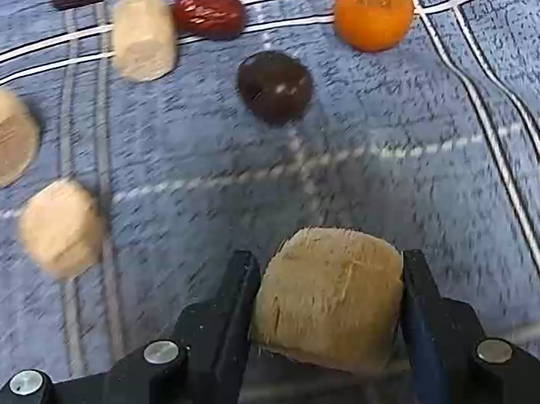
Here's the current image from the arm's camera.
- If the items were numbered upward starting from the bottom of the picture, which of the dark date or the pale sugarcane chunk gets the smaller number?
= the pale sugarcane chunk
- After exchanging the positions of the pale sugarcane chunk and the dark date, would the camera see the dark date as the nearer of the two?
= yes
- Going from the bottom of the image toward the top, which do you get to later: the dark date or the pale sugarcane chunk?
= the dark date
